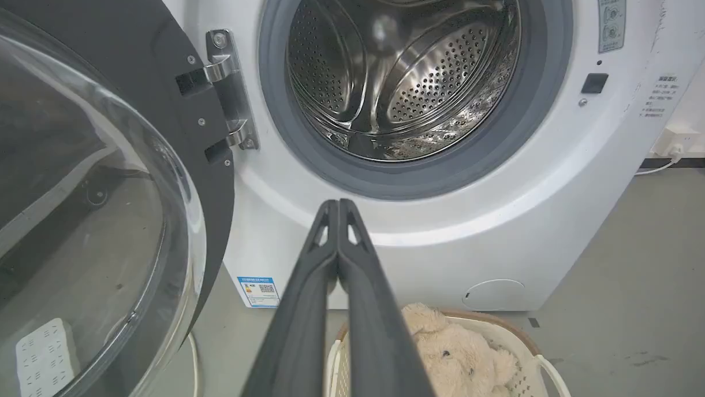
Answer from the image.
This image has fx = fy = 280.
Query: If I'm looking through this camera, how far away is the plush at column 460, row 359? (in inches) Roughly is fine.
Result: 15
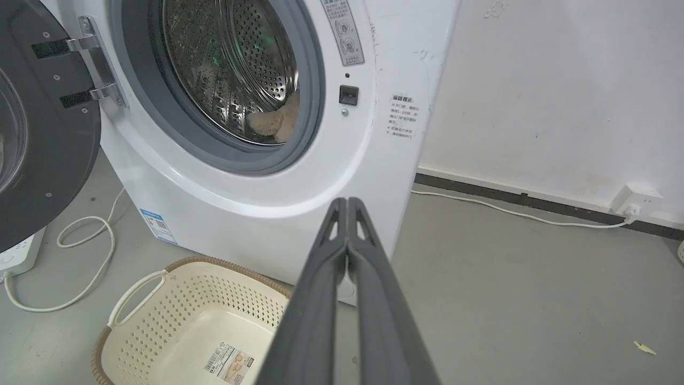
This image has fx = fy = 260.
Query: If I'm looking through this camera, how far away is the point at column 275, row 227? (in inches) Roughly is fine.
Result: 19
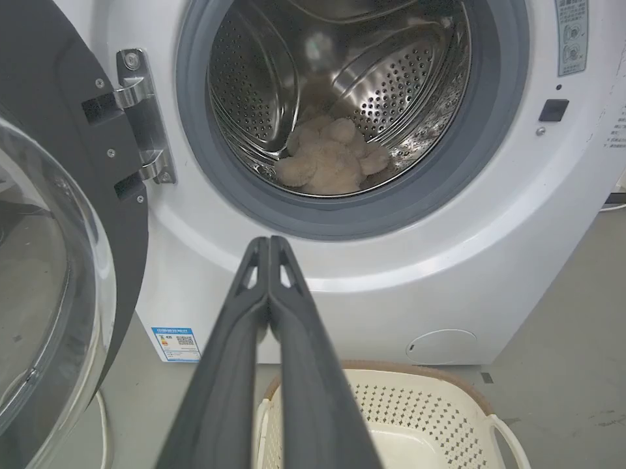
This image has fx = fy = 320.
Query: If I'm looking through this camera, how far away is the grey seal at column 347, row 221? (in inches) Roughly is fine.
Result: 16
